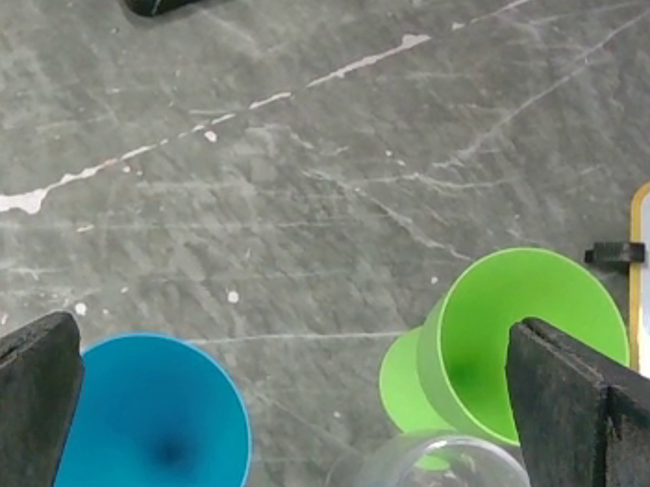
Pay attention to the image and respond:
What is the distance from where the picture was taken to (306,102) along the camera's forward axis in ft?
1.659

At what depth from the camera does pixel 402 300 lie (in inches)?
18.59

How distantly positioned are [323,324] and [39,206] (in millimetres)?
198

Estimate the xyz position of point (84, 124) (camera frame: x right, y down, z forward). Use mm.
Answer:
(-161, -79, 486)

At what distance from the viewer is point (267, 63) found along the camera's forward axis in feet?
1.678

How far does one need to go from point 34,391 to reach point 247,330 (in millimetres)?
337

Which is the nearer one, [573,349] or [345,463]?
[573,349]

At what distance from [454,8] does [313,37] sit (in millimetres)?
109

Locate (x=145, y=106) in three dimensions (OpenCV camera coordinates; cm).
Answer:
(-12.2, -9.3, 49.4)

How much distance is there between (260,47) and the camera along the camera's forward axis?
0.515 meters

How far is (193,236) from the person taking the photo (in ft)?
1.546

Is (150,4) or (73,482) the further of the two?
(150,4)

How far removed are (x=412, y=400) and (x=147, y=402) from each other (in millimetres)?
167

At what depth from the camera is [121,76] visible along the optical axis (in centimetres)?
49.8

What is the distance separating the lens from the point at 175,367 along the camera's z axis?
0.312 m

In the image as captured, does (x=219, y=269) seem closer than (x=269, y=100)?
Yes

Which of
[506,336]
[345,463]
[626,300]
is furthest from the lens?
[626,300]

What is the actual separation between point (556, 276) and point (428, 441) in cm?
9.9

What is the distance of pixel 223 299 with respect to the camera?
461 millimetres

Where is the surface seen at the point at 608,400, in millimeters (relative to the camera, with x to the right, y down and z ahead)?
(40, 22, 102)

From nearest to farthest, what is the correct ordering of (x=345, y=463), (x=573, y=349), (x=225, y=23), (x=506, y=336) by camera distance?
(x=573, y=349), (x=506, y=336), (x=345, y=463), (x=225, y=23)

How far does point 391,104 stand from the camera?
0.512 meters

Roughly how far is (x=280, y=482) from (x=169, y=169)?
21.2cm
